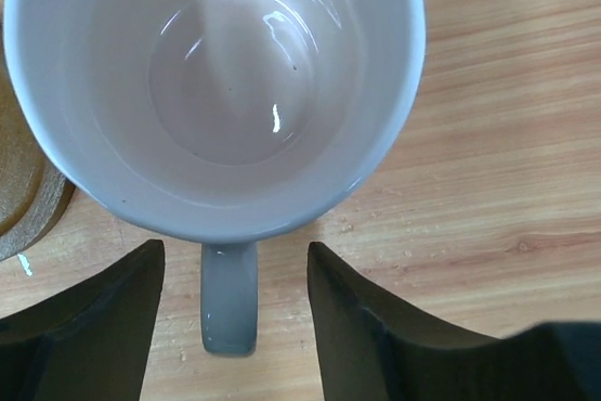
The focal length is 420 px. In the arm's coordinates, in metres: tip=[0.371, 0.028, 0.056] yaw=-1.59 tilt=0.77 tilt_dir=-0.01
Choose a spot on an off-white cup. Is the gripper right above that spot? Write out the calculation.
Off-white cup: pixel (218, 87)
Spot straight below the gripper: (234, 253)
Offset right in the image ≈ -0.005 m
Offset up in the image ≈ 0.057 m
Image right, in the arm's axes = (cos(yaw), sin(yaw)) = (cos(-1.59), sin(-1.59)) = (-0.019, -1.000)
Image up, in the arm's axes = (-sin(yaw), cos(yaw)) = (1.000, -0.019)
Move = offset right × image right + offset up × image up = -0.005 × (-0.019, -1.000) + 0.057 × (1.000, -0.019) = (0.057, 0.004) m
Goal = tip + move = (0.371, 0.028) + (0.057, 0.004) = (0.428, 0.032) m
Distance to move = √(0.057² + 0.004²) = 0.057 m
Lined up (within 0.02 m)? 0.057 ≥ 0.02, so no
